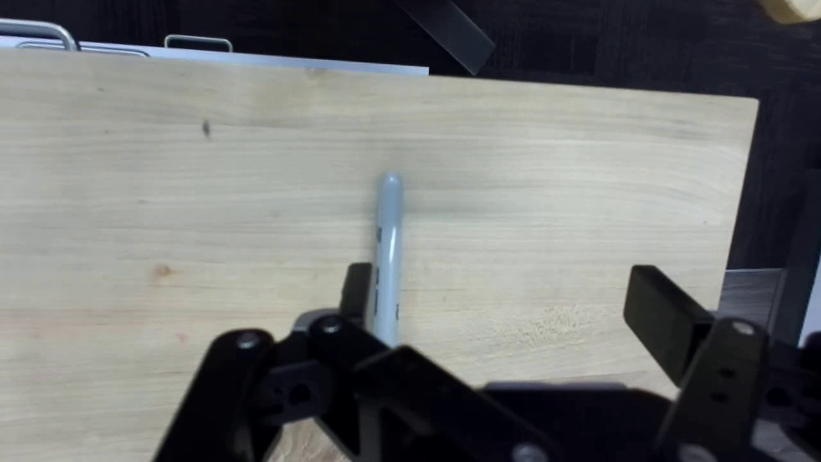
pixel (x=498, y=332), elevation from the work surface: 0.0 inches
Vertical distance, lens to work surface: 8.1 inches
